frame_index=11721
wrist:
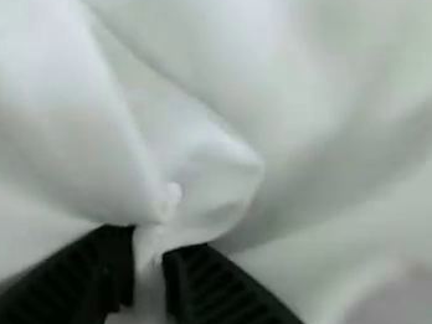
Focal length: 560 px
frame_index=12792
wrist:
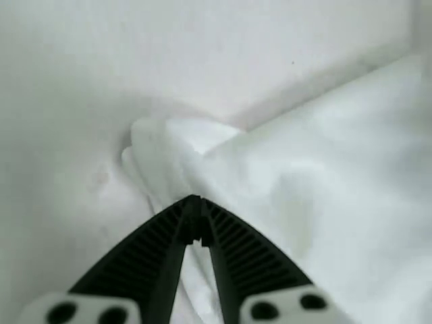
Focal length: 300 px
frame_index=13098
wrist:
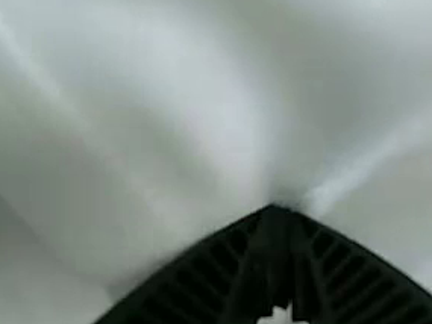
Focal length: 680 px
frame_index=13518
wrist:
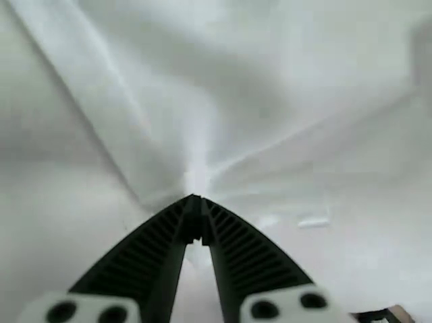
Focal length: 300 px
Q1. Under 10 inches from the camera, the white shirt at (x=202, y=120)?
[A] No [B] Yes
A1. B

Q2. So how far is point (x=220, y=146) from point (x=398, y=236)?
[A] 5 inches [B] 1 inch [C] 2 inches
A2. A

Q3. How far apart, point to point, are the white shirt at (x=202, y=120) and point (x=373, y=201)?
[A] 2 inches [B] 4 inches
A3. B

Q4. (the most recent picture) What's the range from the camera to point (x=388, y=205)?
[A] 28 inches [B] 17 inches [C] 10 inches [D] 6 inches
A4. D

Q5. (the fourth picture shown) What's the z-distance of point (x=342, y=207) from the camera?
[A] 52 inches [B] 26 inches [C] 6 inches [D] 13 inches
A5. C

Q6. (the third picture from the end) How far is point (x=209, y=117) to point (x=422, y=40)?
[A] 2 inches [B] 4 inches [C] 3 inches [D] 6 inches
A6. B

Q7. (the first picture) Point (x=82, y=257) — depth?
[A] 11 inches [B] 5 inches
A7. B

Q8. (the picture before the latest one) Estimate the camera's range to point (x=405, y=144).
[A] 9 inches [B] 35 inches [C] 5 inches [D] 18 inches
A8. C

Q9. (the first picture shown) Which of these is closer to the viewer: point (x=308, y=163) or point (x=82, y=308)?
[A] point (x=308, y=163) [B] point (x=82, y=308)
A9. B

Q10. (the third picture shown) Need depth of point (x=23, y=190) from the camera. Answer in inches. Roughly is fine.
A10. 5 inches

